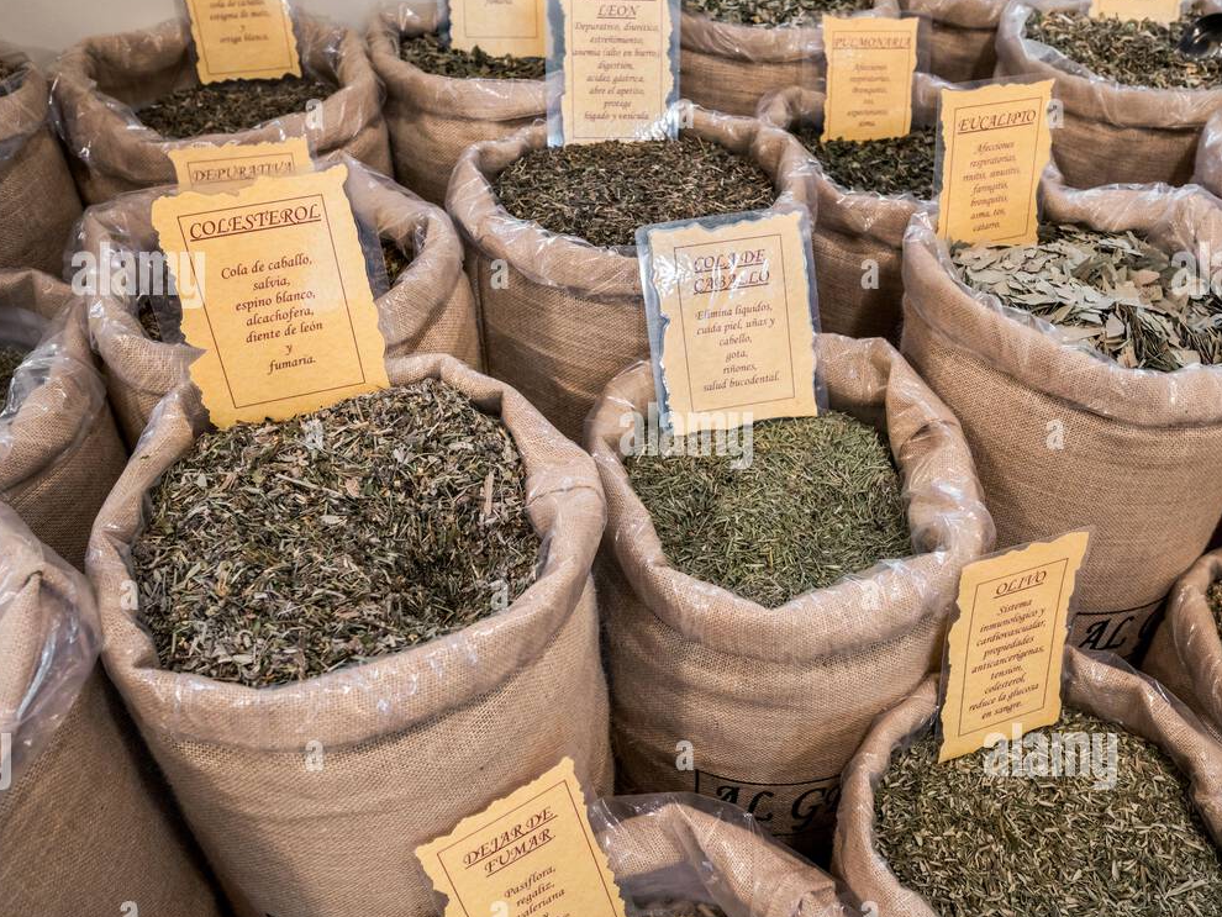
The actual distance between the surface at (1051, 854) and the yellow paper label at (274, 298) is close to 71.2 centimetres.
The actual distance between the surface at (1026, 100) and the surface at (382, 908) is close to 91.5 centimetres.
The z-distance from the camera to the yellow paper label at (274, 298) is 102.5 centimetres.
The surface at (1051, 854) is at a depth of 99.4 centimetres.
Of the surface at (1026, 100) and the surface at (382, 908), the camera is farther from the surface at (1026, 100).
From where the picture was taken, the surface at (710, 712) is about 104.5 centimetres away.
